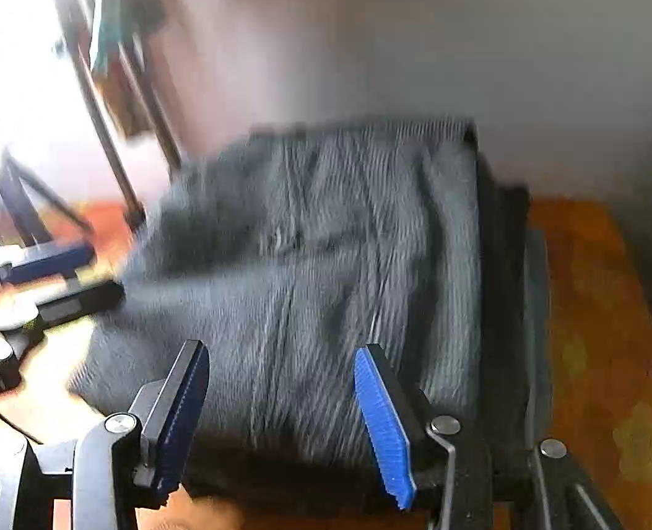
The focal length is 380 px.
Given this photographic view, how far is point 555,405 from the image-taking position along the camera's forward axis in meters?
0.231

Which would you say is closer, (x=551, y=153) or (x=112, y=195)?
(x=551, y=153)

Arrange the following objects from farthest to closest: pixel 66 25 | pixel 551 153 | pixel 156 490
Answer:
pixel 551 153
pixel 66 25
pixel 156 490

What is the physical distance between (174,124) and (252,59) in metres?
0.115

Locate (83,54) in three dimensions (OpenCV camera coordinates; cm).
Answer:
(-19.9, -18.0, 23.9)

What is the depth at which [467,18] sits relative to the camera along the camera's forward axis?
23.5 cm

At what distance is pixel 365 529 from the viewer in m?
0.196

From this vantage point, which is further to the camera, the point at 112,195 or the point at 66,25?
the point at 112,195

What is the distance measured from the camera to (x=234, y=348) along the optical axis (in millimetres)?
152

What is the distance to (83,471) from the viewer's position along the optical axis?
0.172 ft

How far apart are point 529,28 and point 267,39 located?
0.218 metres

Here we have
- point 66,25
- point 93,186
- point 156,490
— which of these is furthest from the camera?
point 93,186

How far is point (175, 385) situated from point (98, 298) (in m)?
0.092

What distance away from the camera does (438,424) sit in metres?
0.077

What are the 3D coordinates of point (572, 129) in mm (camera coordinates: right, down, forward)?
(229, -119, 280)

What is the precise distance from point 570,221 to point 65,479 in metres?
0.430

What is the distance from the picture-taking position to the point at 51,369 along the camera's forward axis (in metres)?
0.284

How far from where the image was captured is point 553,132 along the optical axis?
0.951 feet

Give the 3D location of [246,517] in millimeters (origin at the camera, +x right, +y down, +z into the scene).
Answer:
(-46, 166, 208)

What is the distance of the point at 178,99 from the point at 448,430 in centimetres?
37.1

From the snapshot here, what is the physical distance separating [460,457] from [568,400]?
232 millimetres

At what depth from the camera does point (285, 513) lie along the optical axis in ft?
0.684
